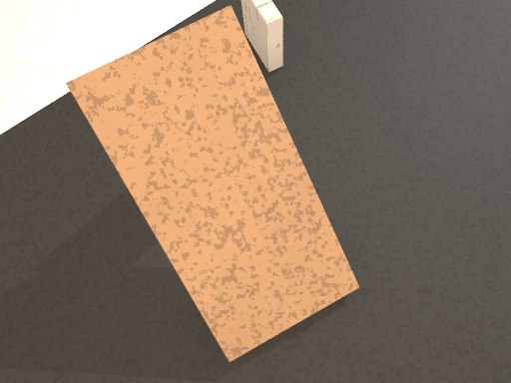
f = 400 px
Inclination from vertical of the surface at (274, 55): 0°
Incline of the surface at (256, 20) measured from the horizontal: 89°
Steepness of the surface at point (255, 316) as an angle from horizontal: 33°
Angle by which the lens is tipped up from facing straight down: 19°
